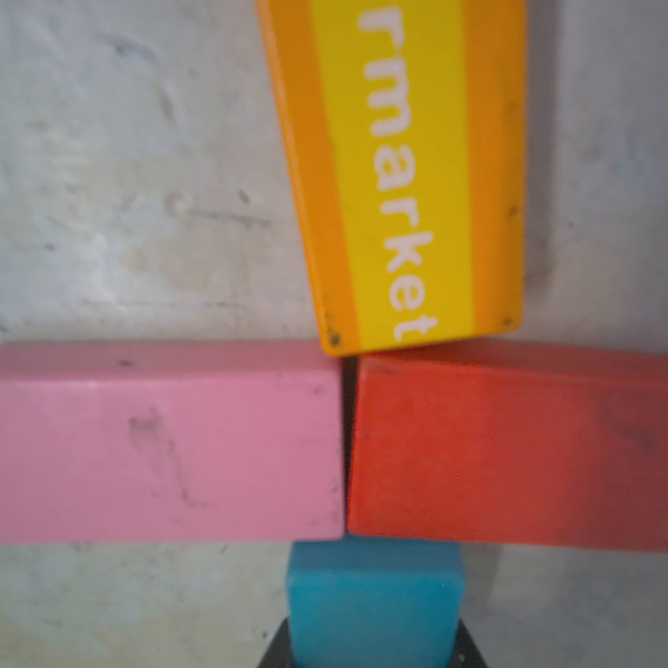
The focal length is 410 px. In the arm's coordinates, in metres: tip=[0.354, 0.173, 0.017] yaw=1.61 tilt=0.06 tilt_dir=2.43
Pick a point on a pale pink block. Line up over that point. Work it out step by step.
Pale pink block: at (97, 441)
Where the gripper would land: (378, 618)
Gap right in the picture ≈ -0.044 m
Gap up in the picture ≈ 0.052 m
Picture right, in the arm's axes = (cos(yaw), sin(yaw)) = (cos(1.61), sin(1.61)) = (-0.039, 0.999)
Picture up, in the arm's axes = (-sin(yaw), cos(yaw)) = (-0.999, -0.039)
Move = gap right × picture right + gap up × picture up = -0.044 × (-0.039, 0.999) + 0.052 × (-0.999, -0.039) = (-0.050, -0.046) m
Goal = tip + move = (0.354, 0.173) + (-0.050, -0.046) = (0.304, 0.127) m
Distance to move = √((-0.050)² + (-0.046)²) = 0.068 m
Lined up already (within 0.02 m)? 0.068 ≥ 0.02, so no
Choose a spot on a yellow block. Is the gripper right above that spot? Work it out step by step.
Yellow block: at (437, 241)
Where the gripper would land: (378, 618)
Gap right in the picture ≈ 0.007 m
Gap up in the picture ≈ 0.079 m
Picture right, in the arm's axes = (cos(yaw), sin(yaw)) = (cos(1.61), sin(1.61)) = (-0.039, 0.999)
Picture up, in the arm's axes = (-sin(yaw), cos(yaw)) = (-0.999, -0.039)
Move = gap right × picture right + gap up × picture up = 0.007 × (-0.039, 0.999) + 0.079 × (-0.999, -0.039) = (-0.079, 0.004) m
Goal = tip + move = (0.354, 0.173) + (-0.079, 0.004) = (0.275, 0.177) m
Distance to move = √((-0.079)² + 0.004²) = 0.079 m
Lined up (within 0.02 m)? 0.079 ≥ 0.02, so no
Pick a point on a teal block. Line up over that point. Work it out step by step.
Teal block: at (376, 594)
Where the gripper would land: (378, 618)
Gap right in the picture ≈ -0.001 m
Gap up in the picture ≈ 0.026 m
Picture right, in the arm's axes = (cos(yaw), sin(yaw)) = (cos(1.61), sin(1.61)) = (-0.039, 0.999)
Picture up, in the arm's axes = (-sin(yaw), cos(yaw)) = (-0.999, -0.039)
Move = gap right × picture right + gap up × picture up = -0.001 × (-0.039, 0.999) + 0.026 × (-0.999, -0.039) = (-0.026, -0.002) m
Goal = tip + move = (0.354, 0.173) + (-0.026, -0.002) = (0.328, 0.171) m
Distance to move = √((-0.026)² + (-0.002)²) = 0.026 m
Lined up already (within 0.02 m)? 0.026 ≥ 0.02, so no
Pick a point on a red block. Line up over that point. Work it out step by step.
Red block: at (535, 444)
Where the gripper would land: (378, 618)
Gap right in the picture ≈ 0.023 m
Gap up in the picture ≈ 0.051 m
Picture right, in the arm's axes = (cos(yaw), sin(yaw)) = (cos(1.61), sin(1.61)) = (-0.039, 0.999)
Picture up, in the arm's axes = (-sin(yaw), cos(yaw)) = (-0.999, -0.039)
Move = gap right × picture right + gap up × picture up = 0.023 × (-0.039, 0.999) + 0.051 × (-0.999, -0.039) = (-0.052, 0.021) m
Goal = tip + move = (0.354, 0.173) + (-0.052, 0.021) = (0.302, 0.194) m
Distance to move = √((-0.052)² + 0.021²) = 0.056 m
Lined up already (within 0.02 m)? 0.056 ≥ 0.02, so no
